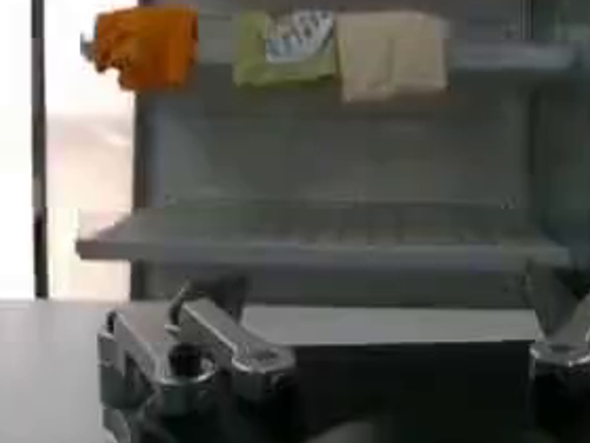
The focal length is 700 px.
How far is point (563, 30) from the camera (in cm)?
135.1
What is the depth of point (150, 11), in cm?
126.6
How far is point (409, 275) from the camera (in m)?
1.61
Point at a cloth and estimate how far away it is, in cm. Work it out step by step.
Position in the image: (392, 43)
Endpoints: (340, 58), (443, 54)
Size in the image = sqrt((443 - 340)^2 + (58 - 54)^2) = 103 px
True size ≈ 18.3 cm
Depth = focal length * true size / size in the image = 700 * 18.3 / 103 = 124.4 cm
